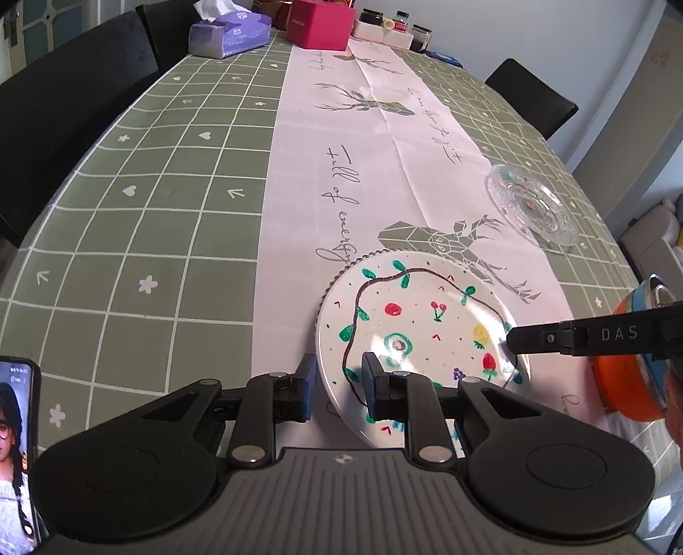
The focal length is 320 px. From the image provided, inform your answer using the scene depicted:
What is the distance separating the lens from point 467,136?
0.44 m

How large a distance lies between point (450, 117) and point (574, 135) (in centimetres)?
126.8

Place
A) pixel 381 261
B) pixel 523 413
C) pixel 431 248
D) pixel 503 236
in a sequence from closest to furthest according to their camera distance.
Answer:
pixel 523 413 → pixel 381 261 → pixel 431 248 → pixel 503 236

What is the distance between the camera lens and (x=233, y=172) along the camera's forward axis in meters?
0.26

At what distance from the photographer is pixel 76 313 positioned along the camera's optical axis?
0.511ft

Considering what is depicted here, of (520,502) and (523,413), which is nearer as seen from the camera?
(520,502)

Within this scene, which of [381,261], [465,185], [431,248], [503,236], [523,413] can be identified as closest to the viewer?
[523,413]

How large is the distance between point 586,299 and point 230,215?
37.5 cm

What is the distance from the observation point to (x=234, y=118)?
12.61 inches

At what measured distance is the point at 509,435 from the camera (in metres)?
0.06

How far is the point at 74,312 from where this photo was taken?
15.5 centimetres

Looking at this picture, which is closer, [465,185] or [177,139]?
[177,139]

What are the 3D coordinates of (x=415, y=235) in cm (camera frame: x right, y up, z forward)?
(6.2, 4.3, 26.6)

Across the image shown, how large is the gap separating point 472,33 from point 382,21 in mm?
361

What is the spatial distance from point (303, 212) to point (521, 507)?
0.24 meters

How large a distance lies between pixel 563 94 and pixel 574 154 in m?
0.36

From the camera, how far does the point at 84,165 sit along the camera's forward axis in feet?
0.74

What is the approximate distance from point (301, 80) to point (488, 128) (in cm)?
34.7

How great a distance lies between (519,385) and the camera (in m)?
0.18

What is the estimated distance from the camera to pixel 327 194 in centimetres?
27.0

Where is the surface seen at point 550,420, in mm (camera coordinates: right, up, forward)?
(53, -34, 63)

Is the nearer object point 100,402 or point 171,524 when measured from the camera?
point 171,524

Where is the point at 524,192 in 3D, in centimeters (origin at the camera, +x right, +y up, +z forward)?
(25.3, 12.9, 37.9)
